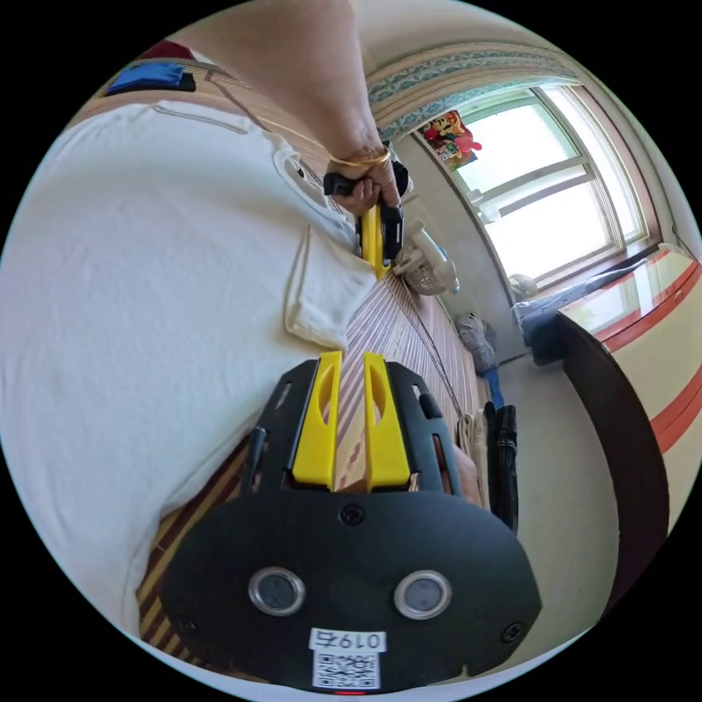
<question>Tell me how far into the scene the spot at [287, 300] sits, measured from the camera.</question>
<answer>20.3 cm</answer>
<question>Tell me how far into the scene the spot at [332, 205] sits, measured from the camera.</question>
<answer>40.3 cm</answer>
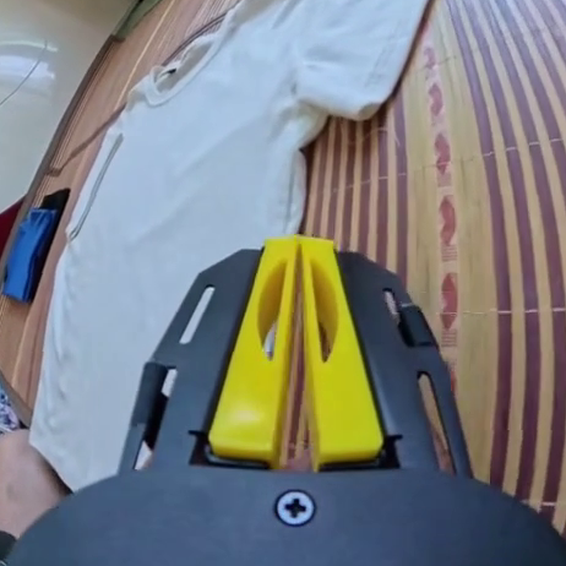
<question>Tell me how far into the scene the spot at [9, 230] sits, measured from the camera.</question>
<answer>104.0 cm</answer>
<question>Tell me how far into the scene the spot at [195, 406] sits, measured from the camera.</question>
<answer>6.8 cm</answer>
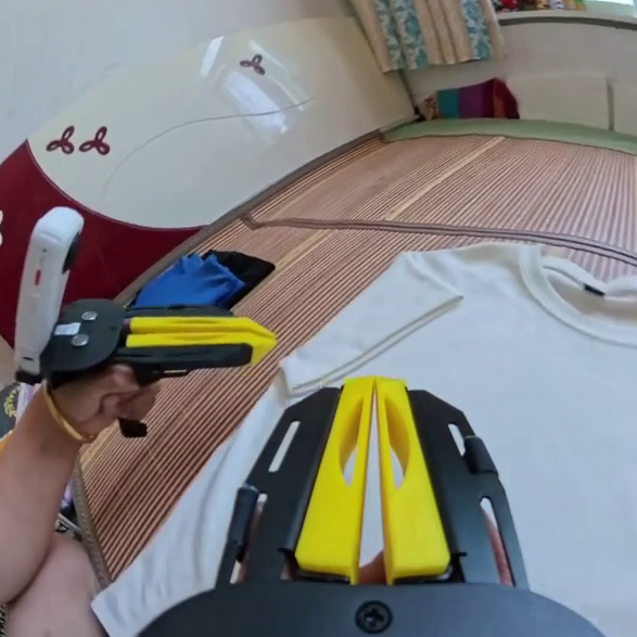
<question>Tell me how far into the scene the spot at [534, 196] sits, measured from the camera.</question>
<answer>47.5 cm</answer>
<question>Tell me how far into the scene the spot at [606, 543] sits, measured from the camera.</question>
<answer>10.0 cm</answer>
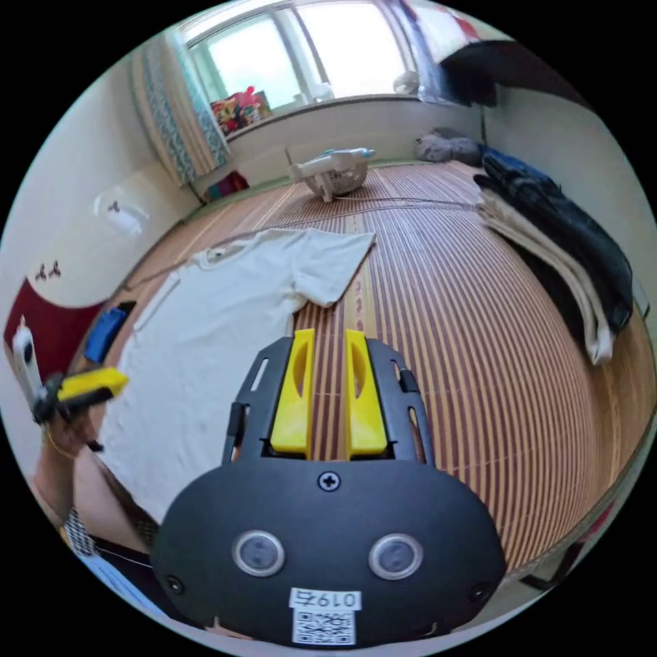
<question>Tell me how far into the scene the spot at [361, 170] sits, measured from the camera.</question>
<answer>57.5 cm</answer>
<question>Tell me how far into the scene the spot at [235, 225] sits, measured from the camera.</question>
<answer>67.9 cm</answer>
